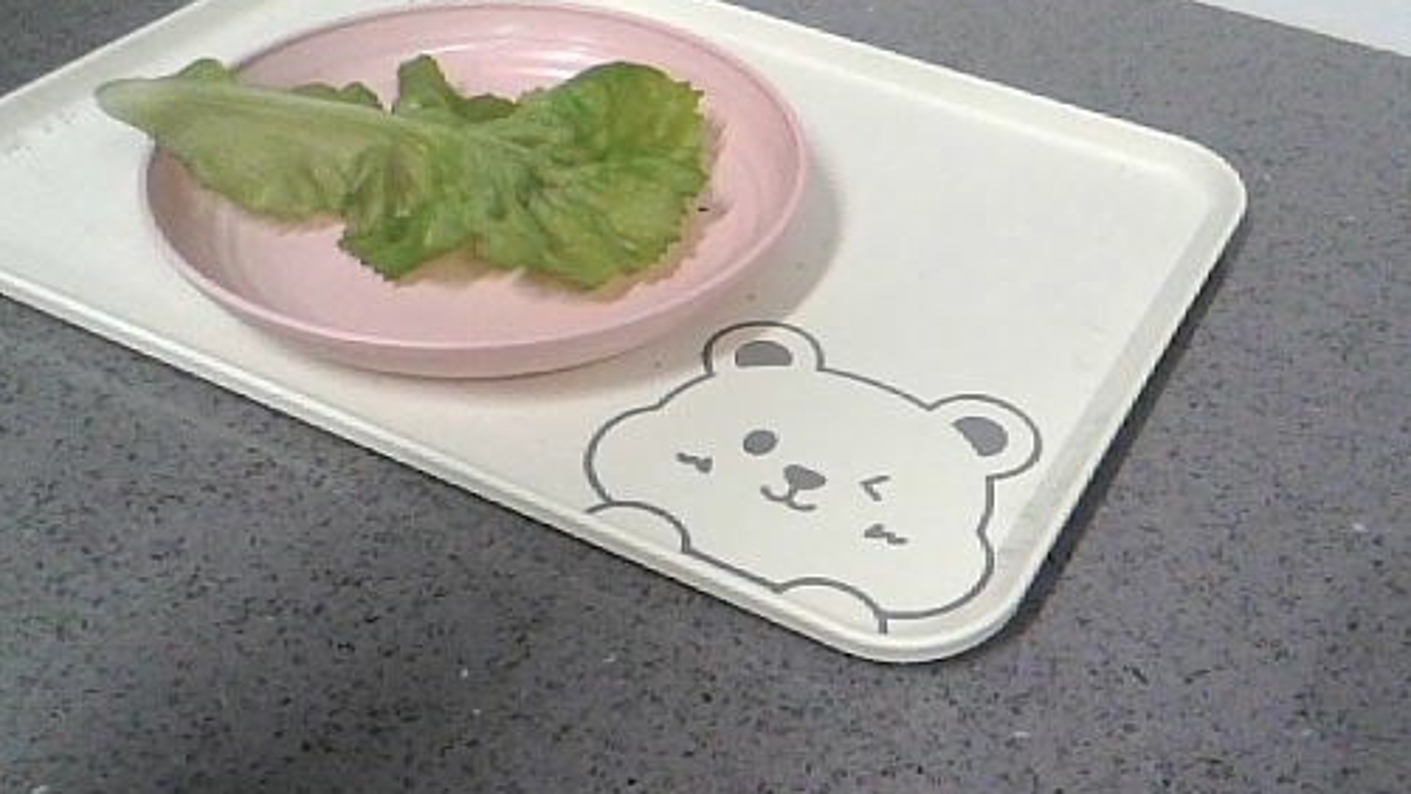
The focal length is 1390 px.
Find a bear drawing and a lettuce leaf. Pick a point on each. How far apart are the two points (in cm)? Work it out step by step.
Bear drawing: at (840, 491), depth ~ 38.0 cm
Lettuce leaf: at (564, 181), depth ~ 44.1 cm
Offset across the image ~ 13.3 cm
Depth offset = 44.1 - 38.0 = 6.1 cm
Distance = sqrt(offset across the image**2 + depth offset**2) = sqrt(13.3**2 + 6.1**2) = 14.6 cm
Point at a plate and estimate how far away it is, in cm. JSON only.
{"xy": [466, 316], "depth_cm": 41.2}
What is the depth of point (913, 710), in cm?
32.9
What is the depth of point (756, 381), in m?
0.410
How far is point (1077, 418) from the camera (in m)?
0.410
